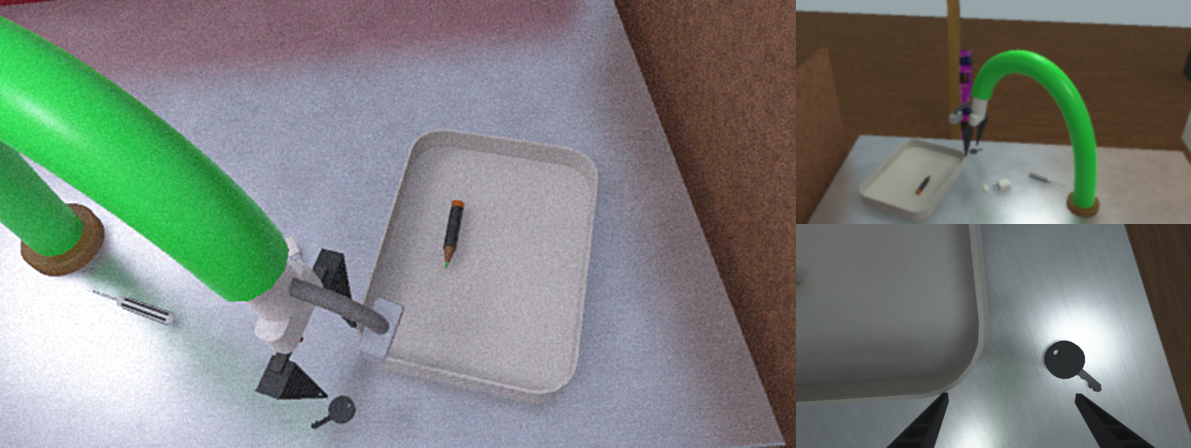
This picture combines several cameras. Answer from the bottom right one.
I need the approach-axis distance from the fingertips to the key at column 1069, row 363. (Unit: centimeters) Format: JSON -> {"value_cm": 2.9}
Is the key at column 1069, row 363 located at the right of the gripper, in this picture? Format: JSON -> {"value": true}
